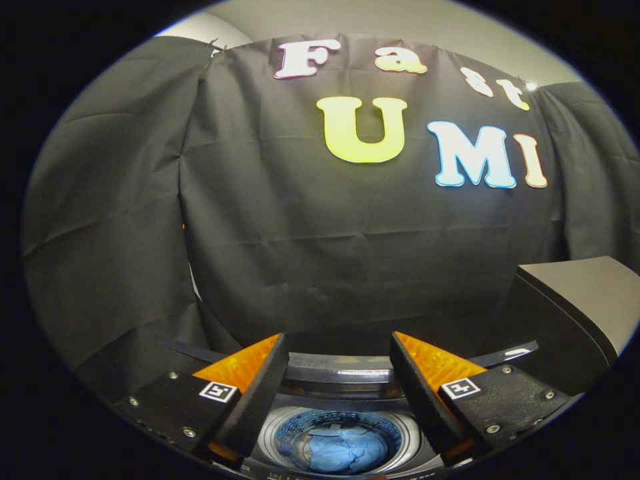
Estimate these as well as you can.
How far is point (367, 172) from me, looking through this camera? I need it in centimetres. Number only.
71.2

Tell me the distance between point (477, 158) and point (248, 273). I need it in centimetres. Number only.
98.2

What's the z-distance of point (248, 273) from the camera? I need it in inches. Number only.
28.2

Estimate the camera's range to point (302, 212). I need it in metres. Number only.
0.722

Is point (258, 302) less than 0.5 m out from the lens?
No.

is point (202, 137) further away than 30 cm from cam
Yes.

